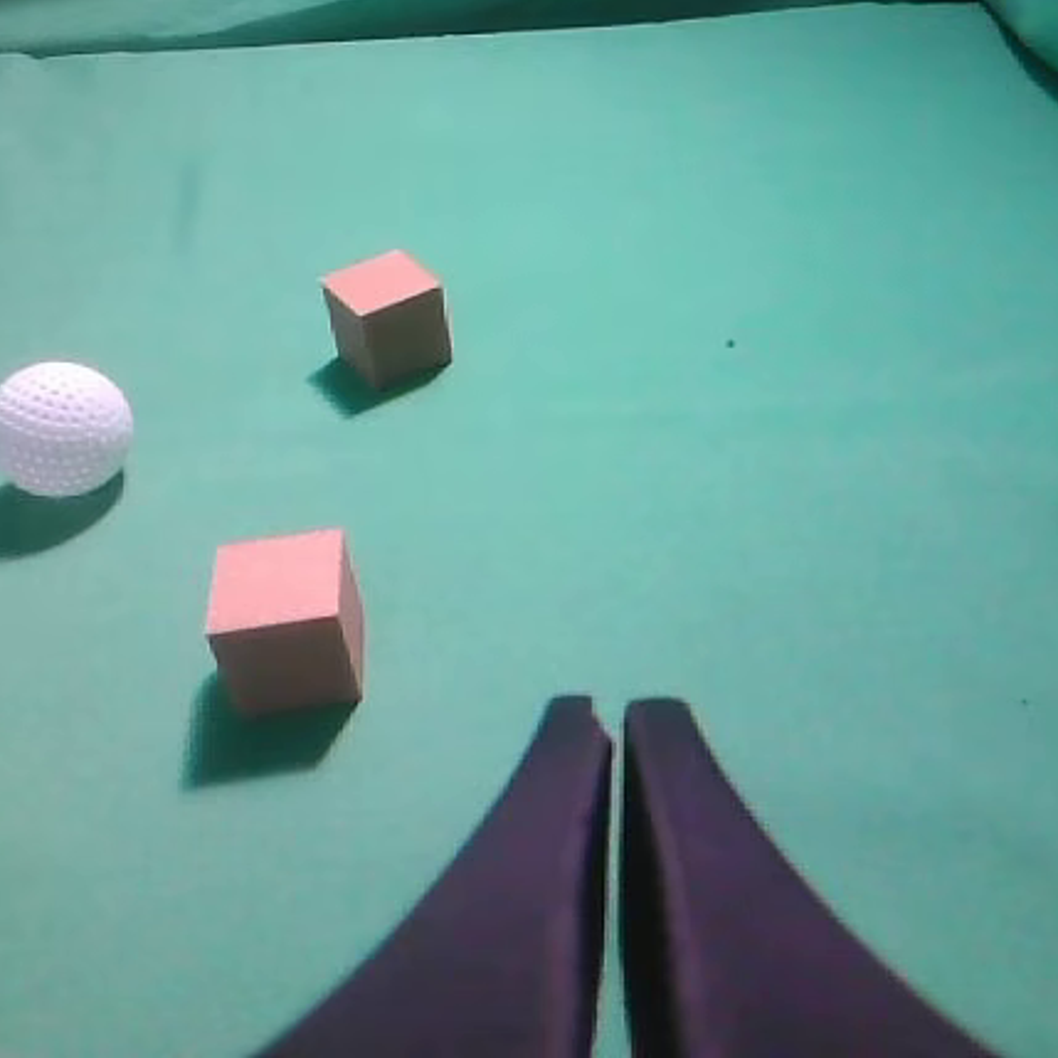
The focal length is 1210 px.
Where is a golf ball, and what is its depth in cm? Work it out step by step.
Location: (60, 425)
Edge pixels: (59, 363), (59, 496)
Size in the image = 496 − 363 = 133 px
True size ≈ 3.9 cm
Distance = focal length × true size ÷ size in the image = 1210 × 3.9 ÷ 133 = 35.5 cm
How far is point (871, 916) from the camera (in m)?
0.24
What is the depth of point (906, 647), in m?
0.30
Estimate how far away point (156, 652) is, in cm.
31.7
